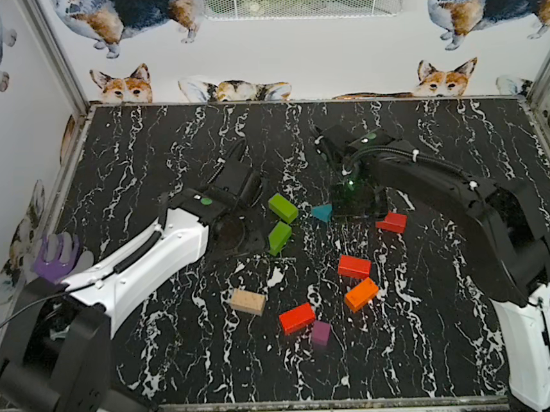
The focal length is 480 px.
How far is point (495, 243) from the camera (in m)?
0.549
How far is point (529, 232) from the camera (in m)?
0.572
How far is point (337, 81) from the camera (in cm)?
125.8
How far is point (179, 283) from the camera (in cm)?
93.1
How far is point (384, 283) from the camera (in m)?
0.929
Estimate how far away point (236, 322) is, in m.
0.883
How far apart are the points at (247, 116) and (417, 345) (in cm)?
65.6
